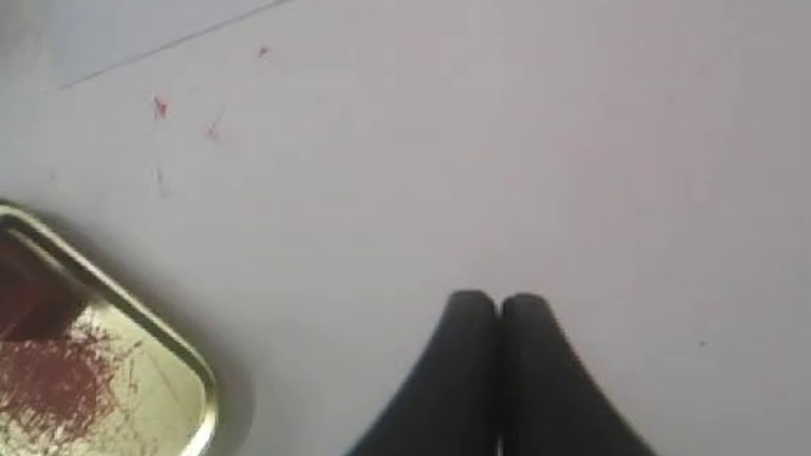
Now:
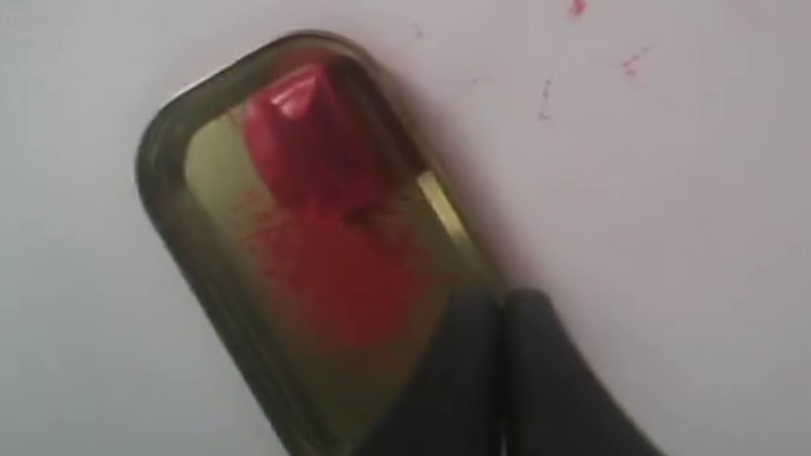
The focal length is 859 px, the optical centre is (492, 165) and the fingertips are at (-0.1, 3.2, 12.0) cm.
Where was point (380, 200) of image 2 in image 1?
[62, 312]
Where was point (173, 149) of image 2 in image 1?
out of view
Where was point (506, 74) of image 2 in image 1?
[126, 177]
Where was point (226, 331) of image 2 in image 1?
out of view
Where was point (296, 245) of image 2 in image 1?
[5, 378]
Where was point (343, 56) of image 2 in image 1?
[0, 215]
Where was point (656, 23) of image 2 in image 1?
[220, 97]
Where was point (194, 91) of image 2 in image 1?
out of view
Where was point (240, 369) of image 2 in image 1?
out of view
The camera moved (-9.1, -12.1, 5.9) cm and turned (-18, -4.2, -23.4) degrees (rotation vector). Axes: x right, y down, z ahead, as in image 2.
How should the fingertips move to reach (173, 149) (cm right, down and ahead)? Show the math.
Match in image 1: out of view, so can't triangulate
Depth ≈ 26.6 cm
Right of the camera = (x - centre x) · depth / focal length = (173 - 492) · 26.6 / 859 = -9.9 cm
Down from the camera = (y - centre y) · depth / focal length = (149 - 165) · 26.6 / 859 = -0.5 cm
From the fingertips = (right, down, depth) - fingertips = (-9.9, -0.5, 26.6) - (-0.1, 3.2, 12.0) = (-9.8, -3.7, 14.6) cm
Between the fingers? no
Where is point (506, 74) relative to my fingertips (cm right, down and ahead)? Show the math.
Match in image 1: (126, 177)
Lens distortion: small
With the camera's turn undone = (126, 177) rotated by (18, 4.2, 23.4) degrees = (256, -234)
Parallax in y = -234 - 74 = -308 px
Pixels from centre = -234 - 165 = -399 px
Depth = (focal length · move down - pixels from centre · move ahead) / parallax = (859 · (-12.1) - (-399) · 5.9) / (-308) = (-10393.9 - (-2354.1)) / (-308) = -8039.8 / (-308) = 26.1 cm
Right of the camera = (x - centre x) · depth / focal length = (506 - 492) · 26.1 / 859 = 0.4 cm
Down from the camera = (y - centre y) · depth / focal length = (74 - 165) · 26.1 / 859 = -2.8 cm
From the fingertips = (right, down, depth) - fingertips = (0.4, -2.8, 26.1) - (-0.1, 3.2, 12.0) = (0.5, -6.0, 14.1) cm
Between the fingers? no
